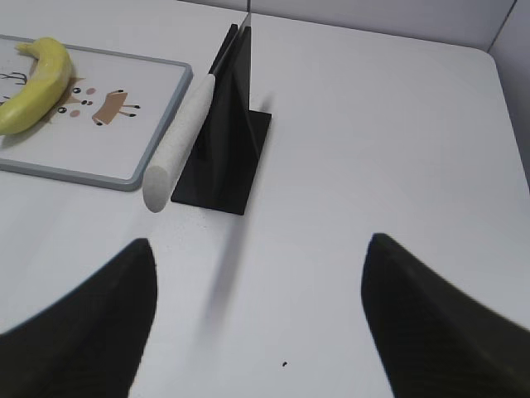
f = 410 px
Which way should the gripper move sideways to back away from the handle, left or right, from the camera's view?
Right.
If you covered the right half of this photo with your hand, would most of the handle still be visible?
Yes.
